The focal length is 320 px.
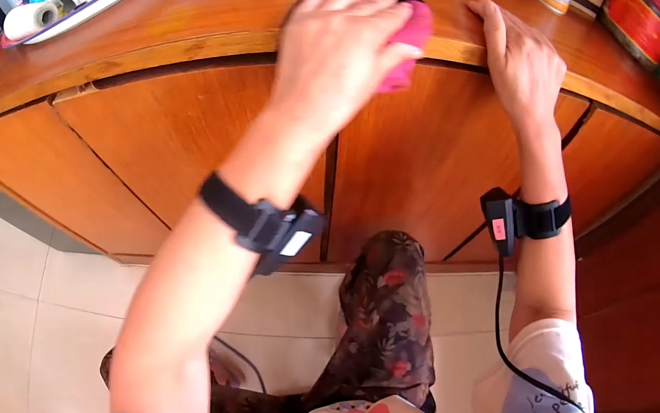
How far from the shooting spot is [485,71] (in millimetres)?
266

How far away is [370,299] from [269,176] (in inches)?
14.58

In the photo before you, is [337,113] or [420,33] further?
[420,33]

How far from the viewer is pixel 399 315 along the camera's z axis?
1.587 feet

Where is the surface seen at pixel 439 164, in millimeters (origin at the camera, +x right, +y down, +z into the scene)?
(154, -59, 427)

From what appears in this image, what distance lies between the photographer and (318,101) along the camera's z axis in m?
0.196

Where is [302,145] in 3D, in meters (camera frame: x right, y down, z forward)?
(-0.017, -0.039, 0.201)

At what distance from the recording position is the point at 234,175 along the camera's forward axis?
0.202m

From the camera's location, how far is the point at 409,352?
0.478 m

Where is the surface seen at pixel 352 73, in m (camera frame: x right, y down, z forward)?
(0.017, -0.087, 0.198)

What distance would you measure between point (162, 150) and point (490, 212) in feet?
1.292

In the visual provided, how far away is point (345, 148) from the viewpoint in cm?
39.5

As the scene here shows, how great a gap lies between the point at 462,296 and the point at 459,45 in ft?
3.399

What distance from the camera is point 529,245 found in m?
0.290

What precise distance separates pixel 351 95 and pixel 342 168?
0.760 feet

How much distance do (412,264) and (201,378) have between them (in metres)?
0.370

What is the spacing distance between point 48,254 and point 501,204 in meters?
1.456

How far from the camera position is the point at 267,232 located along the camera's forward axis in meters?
0.212

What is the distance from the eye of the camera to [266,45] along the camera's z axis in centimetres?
23.9
